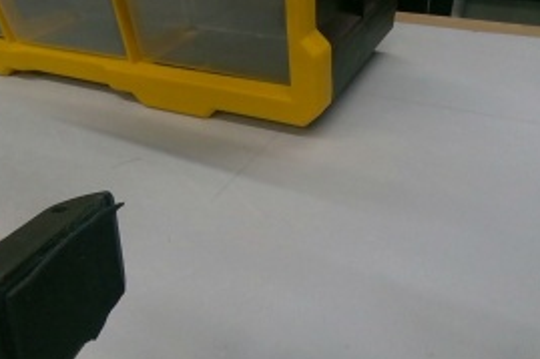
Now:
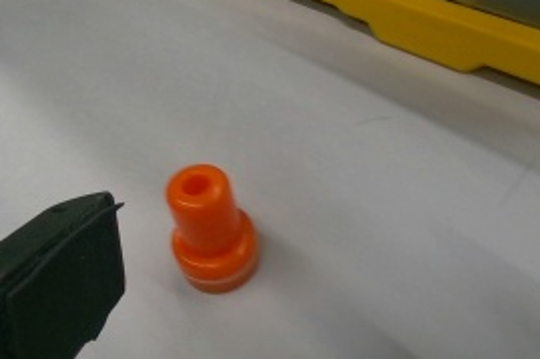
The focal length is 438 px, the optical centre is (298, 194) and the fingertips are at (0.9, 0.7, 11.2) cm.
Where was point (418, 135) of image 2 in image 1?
[161, 166]
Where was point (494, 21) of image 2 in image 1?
[213, 77]
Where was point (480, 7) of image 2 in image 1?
[211, 70]
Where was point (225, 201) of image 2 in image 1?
out of view
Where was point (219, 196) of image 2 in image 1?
out of view
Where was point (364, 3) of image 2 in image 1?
[125, 78]
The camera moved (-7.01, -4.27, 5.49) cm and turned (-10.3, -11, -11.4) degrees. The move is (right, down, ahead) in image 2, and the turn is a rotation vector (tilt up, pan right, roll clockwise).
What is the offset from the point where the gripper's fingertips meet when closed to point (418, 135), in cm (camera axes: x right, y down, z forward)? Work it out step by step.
In image 1: (161, 166)
Lens distortion: small
With the camera's turn undone = (161, 166) rotated by (10.3, 11, 11.4) degrees = (262, 70)
Shift in x = 262 − 418 = -156 px
Pixels from centre = 262 − 298 = -36 px
Depth = (focal length × move right − pixels from centre × move ahead) / shift = (438 × (-7.01) − (-36) × 5.49) / (-156) = (-3070.38 − (-197.64)) / (-156) = -2872.74 / (-156) = 18.4 cm
Right of the camera = (x − centre x) × depth / focal length = (418 − 298) × 18.4 / 438 = 5.0 cm
Down from the camera = (y − centre y) × depth / focal length = (135 − 194) × 18.4 / 438 = -2.5 cm
Offset = (right, down, depth) − fingertips = (5.0, -2.5, 18.4) − (0.9, 0.7, 11.2) = (4.1, -3.2, 7.2) cm
Between the fingers? no
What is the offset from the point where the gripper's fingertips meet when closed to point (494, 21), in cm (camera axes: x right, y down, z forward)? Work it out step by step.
In image 1: (213, 77)
Lens distortion: small
With the camera's turn undone = (213, 77) rotated by (10.3, 11, 11.4) degrees = (329, -17)
Shift in x = 329 − 494 = -165 px
Pixels from centre = 329 − 298 = 31 px
Depth = (focal length × move right − pixels from centre × move ahead) / shift = (438 × (-7.01) − 31 × 5.49) / (-165) = (-3070.38 − 170.19) / (-165) = -3240.57 / (-165) = 19.6 cm
Right of the camera = (x − centre x) × depth / focal length = (494 − 298) × 19.6 / 438 = 8.8 cm
Down from the camera = (y − centre y) × depth / focal length = (21 − 194) × 19.6 / 438 = -7.7 cm
Offset = (right, down, depth) − fingertips = (8.8, -7.7, 19.6) − (0.9, 0.7, 11.2) = (7.9, -8.4, 8.4) cm
Between the fingers? no
